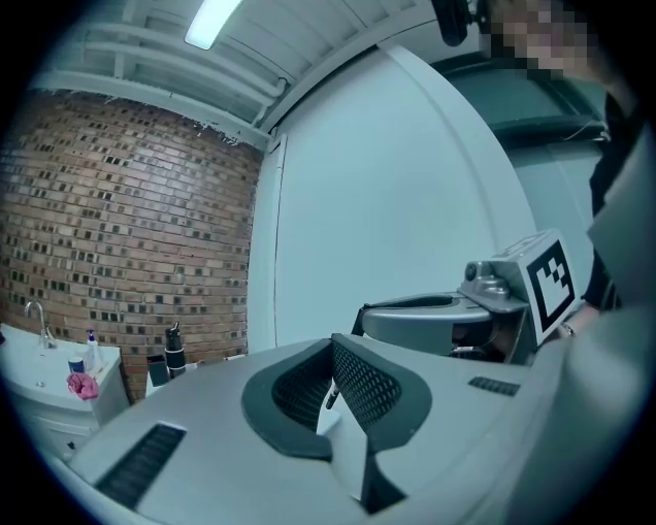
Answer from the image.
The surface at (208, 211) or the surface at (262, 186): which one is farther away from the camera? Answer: surface at (262, 186)
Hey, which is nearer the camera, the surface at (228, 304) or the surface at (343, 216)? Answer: surface at (343, 216)
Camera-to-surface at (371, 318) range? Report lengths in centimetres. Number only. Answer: 13.2
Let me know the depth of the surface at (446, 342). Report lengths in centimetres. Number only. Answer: 9.7
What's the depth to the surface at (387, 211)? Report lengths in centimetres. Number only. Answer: 45.8
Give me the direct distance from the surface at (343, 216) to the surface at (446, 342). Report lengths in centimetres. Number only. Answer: 52.7
